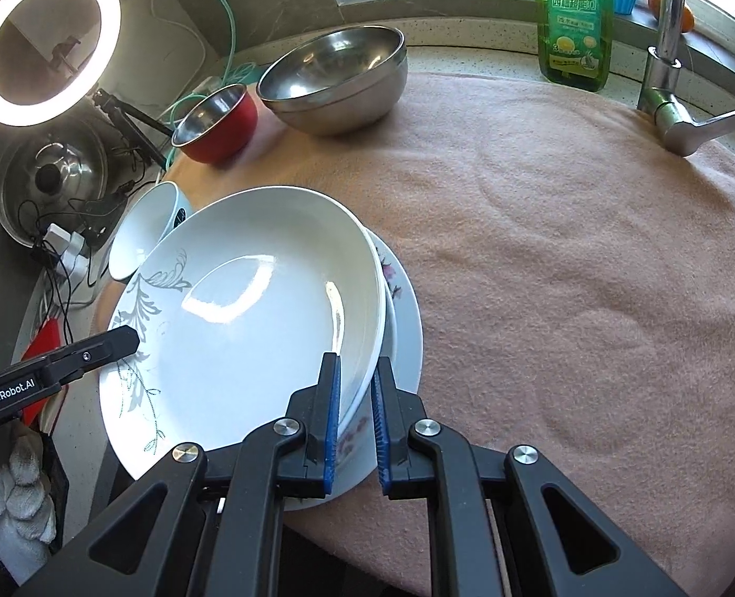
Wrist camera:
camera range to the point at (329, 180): 0.259 m
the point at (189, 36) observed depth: 0.444 m
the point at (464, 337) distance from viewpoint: 0.182 m
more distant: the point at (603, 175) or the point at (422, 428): the point at (603, 175)
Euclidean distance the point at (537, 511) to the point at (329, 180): 0.263 m
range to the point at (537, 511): 0.049 m
